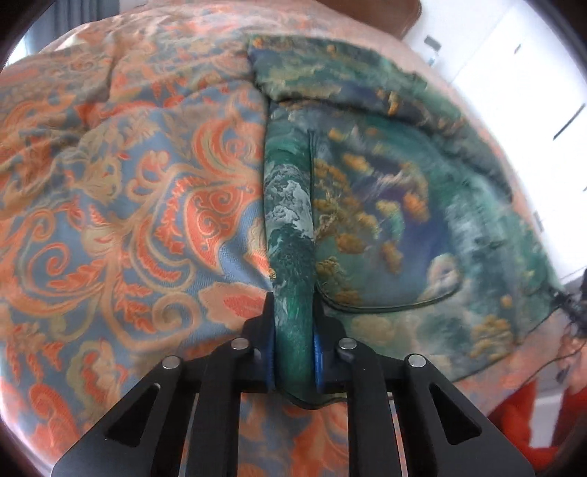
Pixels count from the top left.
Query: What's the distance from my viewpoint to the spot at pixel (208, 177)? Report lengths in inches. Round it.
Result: 6
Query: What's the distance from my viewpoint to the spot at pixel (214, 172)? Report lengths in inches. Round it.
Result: 6
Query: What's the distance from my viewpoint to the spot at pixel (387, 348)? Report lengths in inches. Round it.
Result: 5
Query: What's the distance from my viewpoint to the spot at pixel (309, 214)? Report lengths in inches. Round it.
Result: 5
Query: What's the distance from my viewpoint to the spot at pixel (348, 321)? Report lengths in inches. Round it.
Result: 5
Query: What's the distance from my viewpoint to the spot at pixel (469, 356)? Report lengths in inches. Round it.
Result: 5
